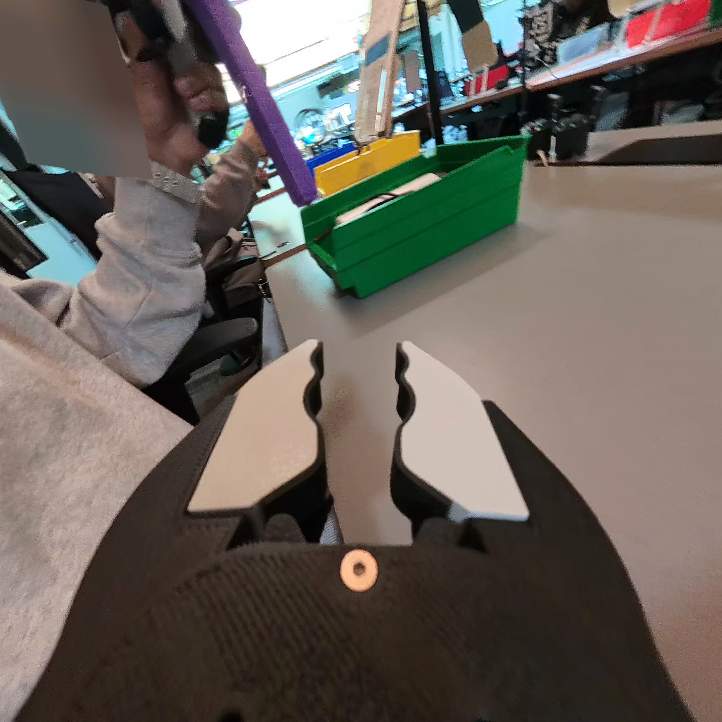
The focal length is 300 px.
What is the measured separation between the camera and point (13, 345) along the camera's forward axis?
0.838 feet

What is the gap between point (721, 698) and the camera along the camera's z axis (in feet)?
0.348

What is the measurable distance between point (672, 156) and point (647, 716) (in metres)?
0.666

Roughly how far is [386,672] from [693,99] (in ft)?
7.400

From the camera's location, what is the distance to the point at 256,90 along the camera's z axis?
0.774ft

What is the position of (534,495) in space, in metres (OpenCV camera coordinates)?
(0.039, 0.030, 0.068)

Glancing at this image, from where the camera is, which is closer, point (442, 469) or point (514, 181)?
point (442, 469)

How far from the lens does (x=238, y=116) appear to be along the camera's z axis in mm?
3032

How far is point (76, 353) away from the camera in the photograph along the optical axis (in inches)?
11.41

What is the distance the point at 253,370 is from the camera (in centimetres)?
171.9

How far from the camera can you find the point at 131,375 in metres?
0.374

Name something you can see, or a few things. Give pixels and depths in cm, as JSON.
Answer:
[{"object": "purple tube", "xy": [254, 101], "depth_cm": 23.4}, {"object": "grey sleeve", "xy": [144, 273], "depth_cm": 36.2}, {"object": "grey table", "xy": [566, 312], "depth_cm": 27.3}, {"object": "green bin", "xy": [414, 230], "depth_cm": 38.9}]

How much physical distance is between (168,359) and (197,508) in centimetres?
40.4

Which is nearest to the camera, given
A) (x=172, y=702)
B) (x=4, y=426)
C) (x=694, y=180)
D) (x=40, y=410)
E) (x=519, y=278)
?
(x=172, y=702)

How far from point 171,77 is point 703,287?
20.05 inches

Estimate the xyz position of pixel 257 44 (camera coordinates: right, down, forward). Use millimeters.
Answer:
(-1603, -4890, 4687)

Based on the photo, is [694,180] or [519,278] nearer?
[519,278]

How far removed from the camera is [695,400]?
18.2 cm
